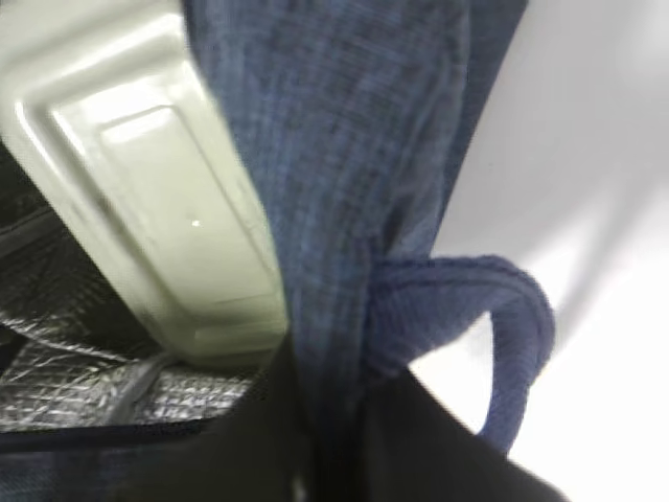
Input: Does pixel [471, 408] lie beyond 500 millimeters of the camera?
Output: no
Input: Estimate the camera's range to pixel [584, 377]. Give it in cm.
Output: Approximately 21 centimeters.
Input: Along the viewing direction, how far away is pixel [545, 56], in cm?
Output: Depth: 20 centimeters.
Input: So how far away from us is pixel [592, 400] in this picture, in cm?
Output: Around 21 centimeters.
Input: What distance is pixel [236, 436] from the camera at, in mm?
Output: It's 70 millimeters away.
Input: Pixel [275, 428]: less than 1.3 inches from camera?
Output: no
